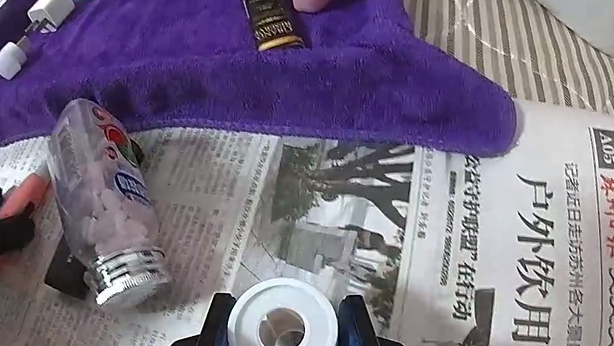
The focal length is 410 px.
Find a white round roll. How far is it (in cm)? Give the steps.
Position in the image: (281, 325)
Opposite edges: (228, 335), (337, 335)
Size in pixels = 337 - 228 = 109 px
Actual size: about 2.8 cm
Depth = focal length * actual size / size in pixels = 410 * 2.8 / 109 = 10.5 cm
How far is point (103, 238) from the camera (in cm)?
13.1
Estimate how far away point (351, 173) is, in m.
0.16
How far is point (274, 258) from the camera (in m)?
0.15
